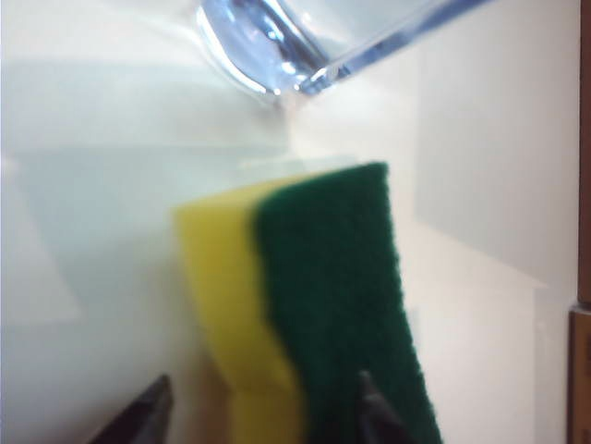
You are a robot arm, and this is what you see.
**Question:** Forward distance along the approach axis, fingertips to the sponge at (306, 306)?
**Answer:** 3.4 centimeters.

